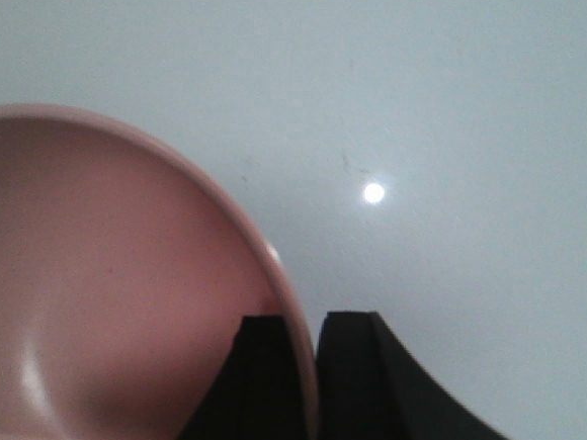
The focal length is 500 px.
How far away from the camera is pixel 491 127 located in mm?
359

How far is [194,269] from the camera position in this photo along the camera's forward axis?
149 mm

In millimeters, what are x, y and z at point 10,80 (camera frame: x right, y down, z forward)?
(-255, -126, 455)

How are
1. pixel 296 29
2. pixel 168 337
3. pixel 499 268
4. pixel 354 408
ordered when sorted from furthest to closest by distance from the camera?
pixel 296 29 > pixel 499 268 > pixel 168 337 > pixel 354 408

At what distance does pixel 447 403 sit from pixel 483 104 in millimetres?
333

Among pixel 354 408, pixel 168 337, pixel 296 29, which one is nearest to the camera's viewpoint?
pixel 354 408

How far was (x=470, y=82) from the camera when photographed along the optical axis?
0.38 m

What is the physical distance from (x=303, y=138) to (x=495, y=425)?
0.754ft

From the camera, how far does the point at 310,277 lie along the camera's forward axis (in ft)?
1.08

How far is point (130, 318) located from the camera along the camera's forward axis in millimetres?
159

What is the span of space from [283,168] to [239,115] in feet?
0.21

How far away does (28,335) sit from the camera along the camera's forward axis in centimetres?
15.8

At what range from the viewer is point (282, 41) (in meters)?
0.43

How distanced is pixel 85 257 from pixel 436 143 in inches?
10.81

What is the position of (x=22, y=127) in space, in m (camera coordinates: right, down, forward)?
(-0.065, -0.022, 0.122)

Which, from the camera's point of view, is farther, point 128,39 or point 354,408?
point 128,39

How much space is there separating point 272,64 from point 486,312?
0.26 meters

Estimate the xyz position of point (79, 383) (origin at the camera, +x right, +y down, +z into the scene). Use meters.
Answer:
(-0.066, 0.051, 0.156)

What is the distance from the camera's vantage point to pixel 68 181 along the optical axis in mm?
136

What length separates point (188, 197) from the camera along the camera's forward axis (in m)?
0.14

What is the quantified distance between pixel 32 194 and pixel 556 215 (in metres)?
0.30

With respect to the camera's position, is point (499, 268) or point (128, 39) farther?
point (128, 39)

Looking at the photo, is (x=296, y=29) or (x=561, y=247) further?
(x=296, y=29)
